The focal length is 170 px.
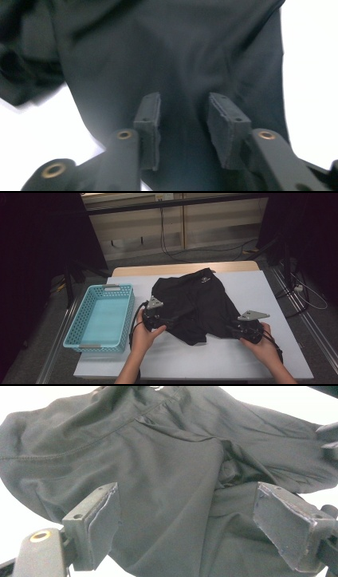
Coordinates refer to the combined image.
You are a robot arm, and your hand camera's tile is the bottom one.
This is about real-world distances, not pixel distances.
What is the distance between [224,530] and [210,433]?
0.14 m

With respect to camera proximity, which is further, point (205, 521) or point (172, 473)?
point (172, 473)

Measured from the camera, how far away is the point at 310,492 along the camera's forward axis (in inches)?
8.15

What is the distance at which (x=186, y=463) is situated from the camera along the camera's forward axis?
8.40 inches

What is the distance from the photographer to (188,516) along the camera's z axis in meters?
0.17

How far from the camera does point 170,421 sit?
0.26m

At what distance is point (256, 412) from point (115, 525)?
1.015 ft

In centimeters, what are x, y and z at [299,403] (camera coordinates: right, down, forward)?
(25.5, -15.4, 33.6)

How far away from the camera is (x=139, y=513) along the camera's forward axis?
16.9 centimetres

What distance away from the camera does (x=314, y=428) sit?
28.9cm

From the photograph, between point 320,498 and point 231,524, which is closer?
point 231,524

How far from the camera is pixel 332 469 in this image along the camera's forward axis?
232mm

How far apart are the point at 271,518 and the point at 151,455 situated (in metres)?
0.16

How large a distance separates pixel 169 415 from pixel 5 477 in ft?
0.71

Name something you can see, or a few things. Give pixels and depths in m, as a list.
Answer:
- black cloth (171, 465): 0.209 m

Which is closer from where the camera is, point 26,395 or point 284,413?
point 26,395

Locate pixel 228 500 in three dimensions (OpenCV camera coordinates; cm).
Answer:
(6.4, 2.1, 18.6)

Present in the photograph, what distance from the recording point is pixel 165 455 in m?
0.22
